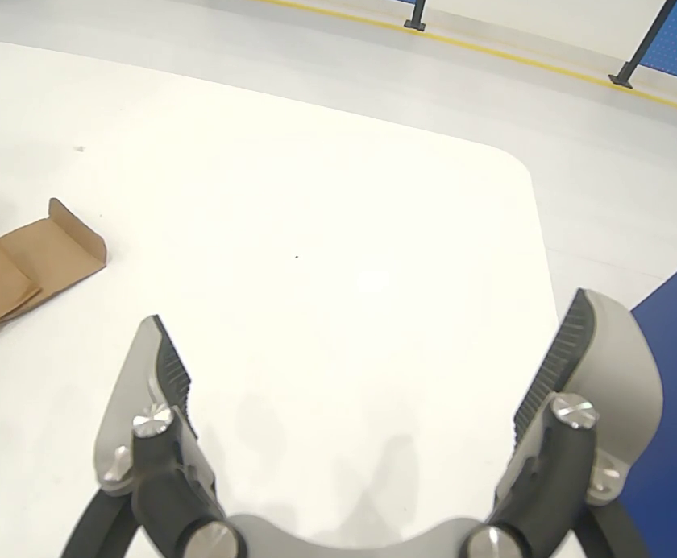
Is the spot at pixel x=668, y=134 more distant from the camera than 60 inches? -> Yes.
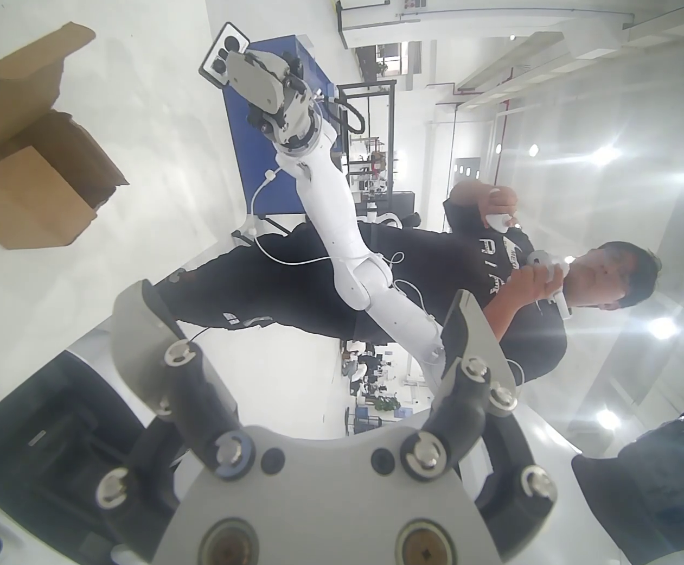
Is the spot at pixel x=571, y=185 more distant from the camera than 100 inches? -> Yes.
